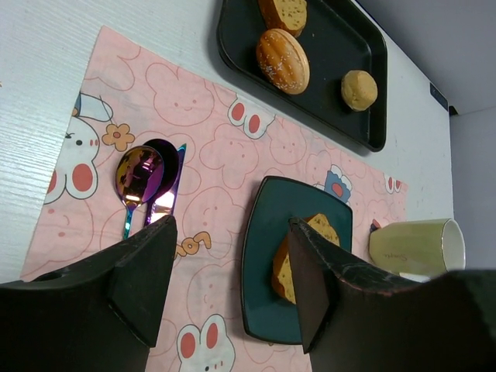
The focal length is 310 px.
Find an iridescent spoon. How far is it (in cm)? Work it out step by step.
Location: (140, 168)
Endpoints: (115, 180), (148, 199)
Apparent span = sqrt((148 - 115)**2 + (199 - 180)**2) = 38 px
Actual span ~ 3.2 cm
Distance = focal length * actual span / apparent span = 310 * 3.2 / 38 = 26.1 cm
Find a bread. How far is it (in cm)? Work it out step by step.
Location: (281, 57)
Endpoints: (260, 38), (307, 84)
Apparent span = sqrt((307 - 260)**2 + (84 - 38)**2) = 66 px
Actual span ~ 7.8 cm
Distance = focal length * actual span / apparent span = 310 * 7.8 / 66 = 36.6 cm
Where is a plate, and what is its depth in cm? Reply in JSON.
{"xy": [283, 199], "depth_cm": 35.4}
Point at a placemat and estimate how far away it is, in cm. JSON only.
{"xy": [136, 98], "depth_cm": 28.3}
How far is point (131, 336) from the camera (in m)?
0.090
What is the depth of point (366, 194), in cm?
49.8
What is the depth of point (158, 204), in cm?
28.0
